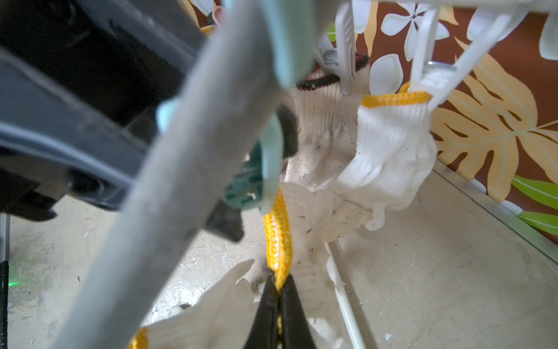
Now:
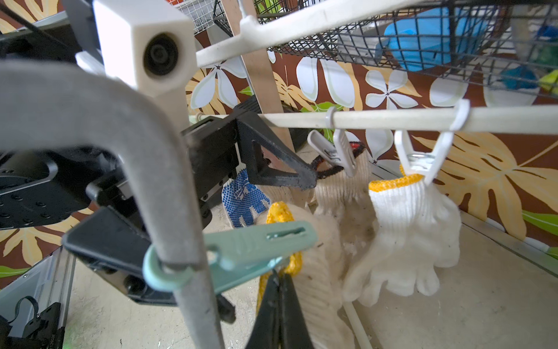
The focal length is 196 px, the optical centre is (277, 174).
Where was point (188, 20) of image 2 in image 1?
out of view
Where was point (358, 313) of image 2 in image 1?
[336, 262]
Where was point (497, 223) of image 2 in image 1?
[481, 185]
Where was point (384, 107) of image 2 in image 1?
[404, 37]
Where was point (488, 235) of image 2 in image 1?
[471, 195]
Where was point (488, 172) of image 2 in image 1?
[499, 131]
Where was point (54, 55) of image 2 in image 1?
out of view
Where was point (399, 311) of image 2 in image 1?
[375, 261]
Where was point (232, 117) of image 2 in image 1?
moved
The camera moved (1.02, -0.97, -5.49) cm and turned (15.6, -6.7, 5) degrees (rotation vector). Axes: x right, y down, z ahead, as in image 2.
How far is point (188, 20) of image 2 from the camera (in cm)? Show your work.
Match in image 1: out of view, so can't triangulate
Depth ≈ 8.9 cm
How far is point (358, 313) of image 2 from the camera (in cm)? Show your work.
Match in image 1: (336, 262)
Lens distortion: small, but non-square pixels can throw off triangulation
Depth ≈ 28.9 cm
